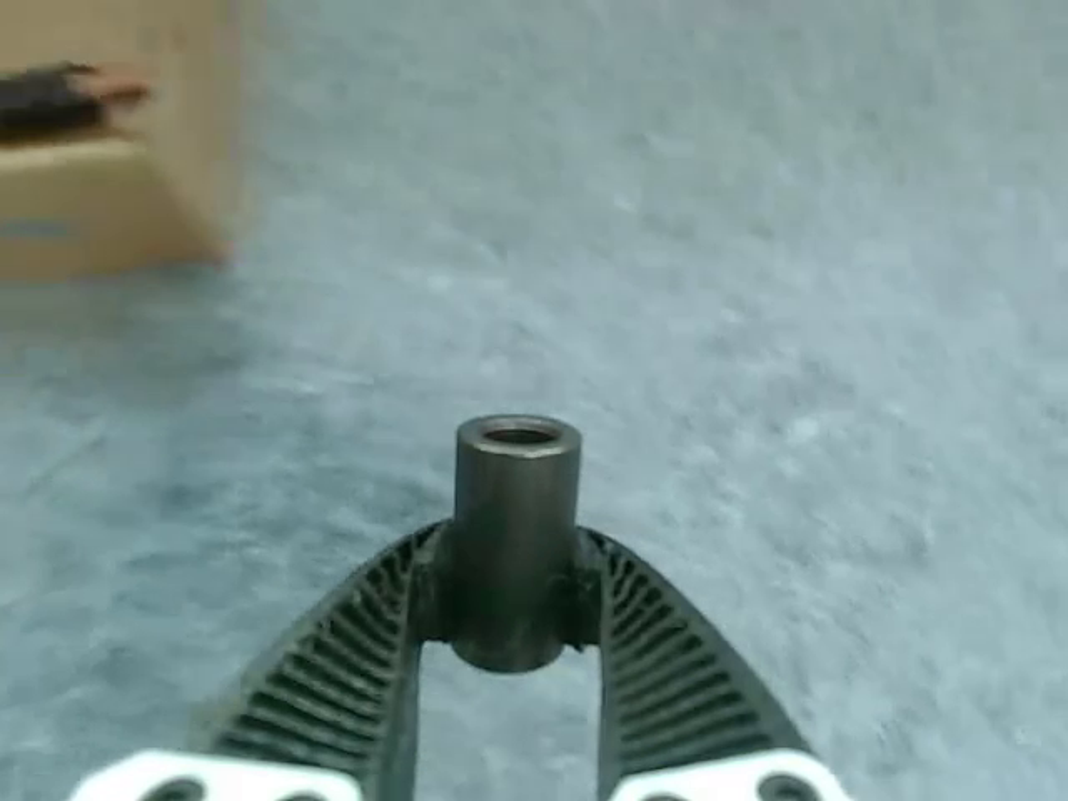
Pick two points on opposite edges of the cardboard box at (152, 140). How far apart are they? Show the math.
Actual span: about 6.6 cm
Edge pixels: (29, 140), (237, 140)
Apparent span = 237 - 29 = 208 px
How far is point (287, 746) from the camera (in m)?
0.08
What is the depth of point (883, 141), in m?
0.25
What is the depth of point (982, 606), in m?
0.19
